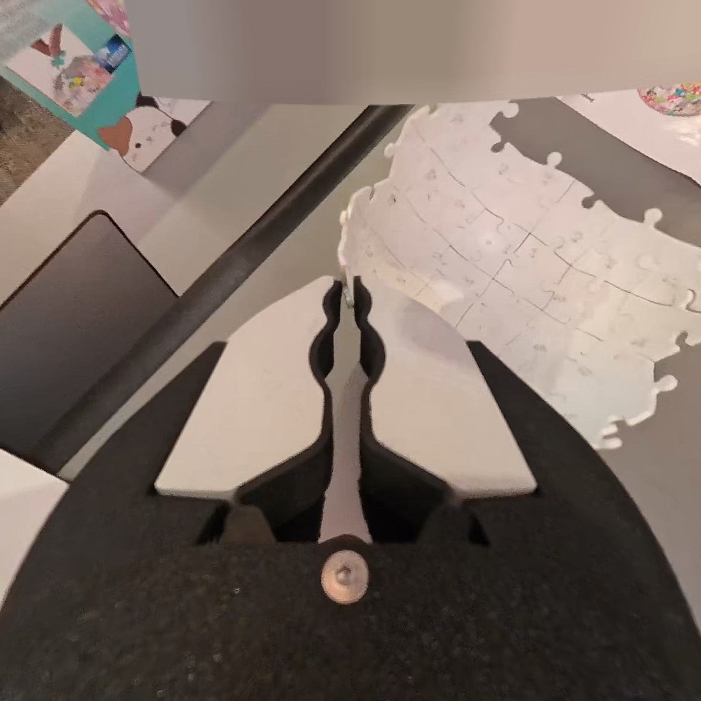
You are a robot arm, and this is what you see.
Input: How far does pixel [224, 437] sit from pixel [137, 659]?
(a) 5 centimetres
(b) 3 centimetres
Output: b
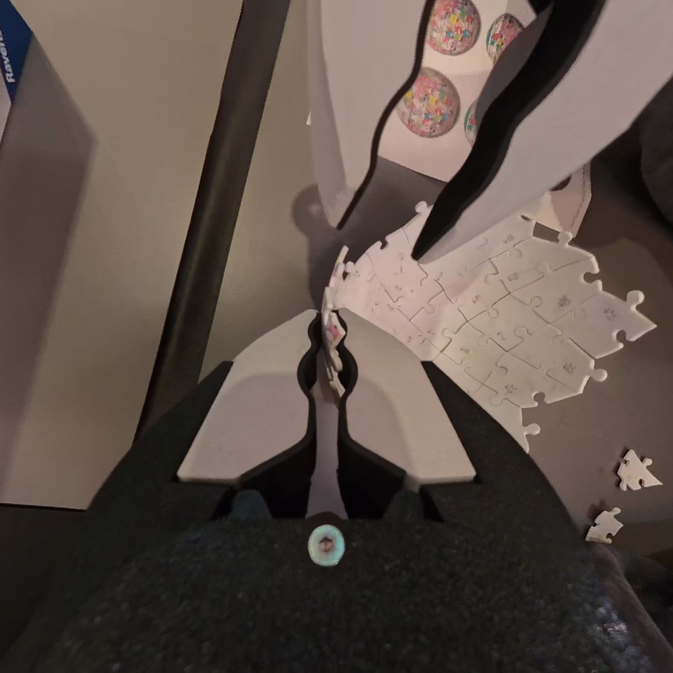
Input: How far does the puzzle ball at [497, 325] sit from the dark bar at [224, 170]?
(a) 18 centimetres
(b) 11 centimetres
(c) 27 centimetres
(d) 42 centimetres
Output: a
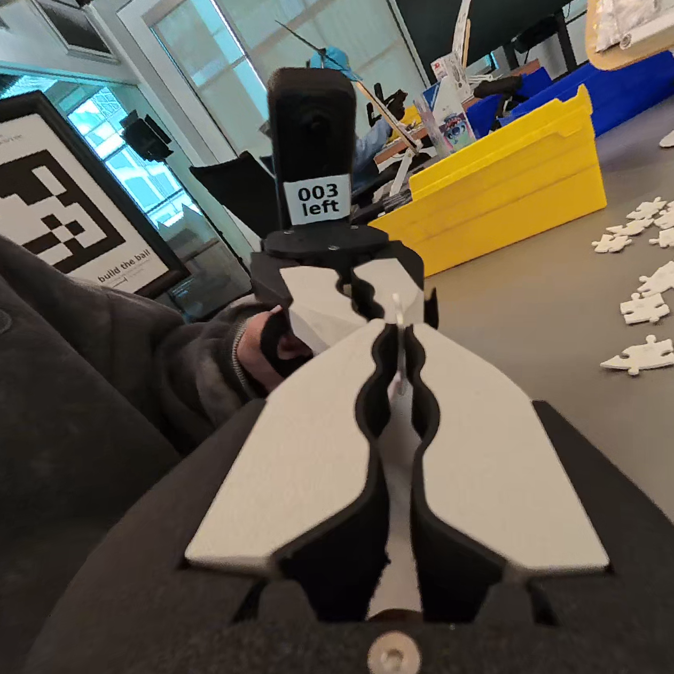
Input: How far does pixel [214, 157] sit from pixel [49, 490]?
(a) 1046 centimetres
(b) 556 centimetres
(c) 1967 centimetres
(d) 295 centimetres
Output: b
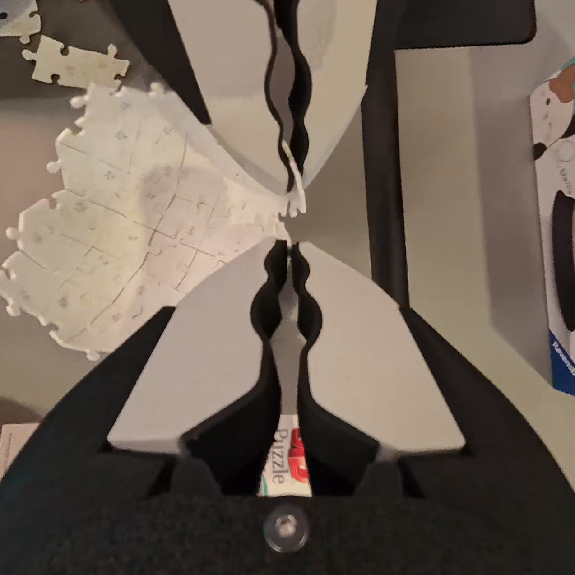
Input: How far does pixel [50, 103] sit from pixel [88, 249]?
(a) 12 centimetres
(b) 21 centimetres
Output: a
